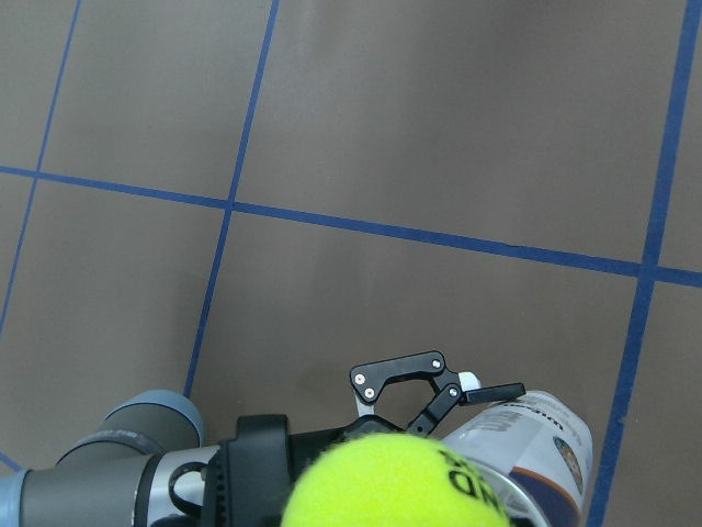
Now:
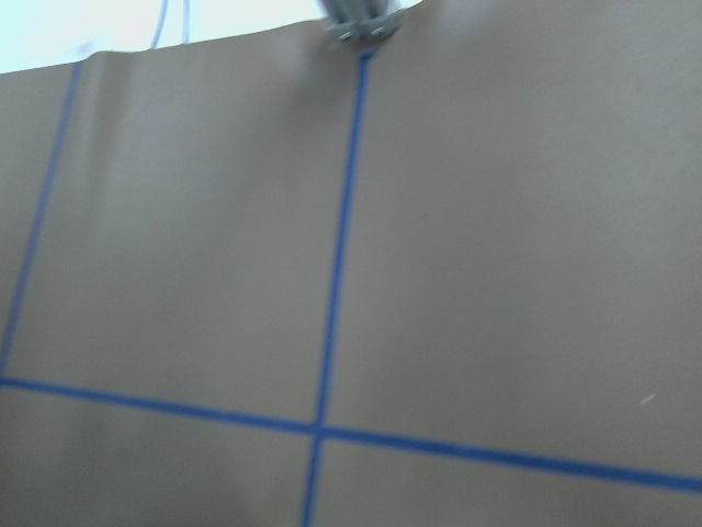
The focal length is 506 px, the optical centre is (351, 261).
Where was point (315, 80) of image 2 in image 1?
out of view
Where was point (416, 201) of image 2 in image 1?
out of view
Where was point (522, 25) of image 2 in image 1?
out of view
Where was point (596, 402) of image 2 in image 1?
out of view
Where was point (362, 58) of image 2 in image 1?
out of view
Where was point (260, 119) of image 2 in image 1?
out of view
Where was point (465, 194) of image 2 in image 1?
out of view
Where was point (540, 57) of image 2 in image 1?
out of view
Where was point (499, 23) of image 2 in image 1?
out of view
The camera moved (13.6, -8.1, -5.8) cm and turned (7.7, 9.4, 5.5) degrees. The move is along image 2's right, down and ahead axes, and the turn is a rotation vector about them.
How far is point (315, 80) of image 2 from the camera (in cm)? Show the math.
Same point in image 1: out of view, so can't triangulate
Depth by eye: about 51.3 cm
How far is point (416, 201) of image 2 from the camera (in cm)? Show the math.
Same point in image 1: out of view, so can't triangulate
Depth by eye: about 45.2 cm
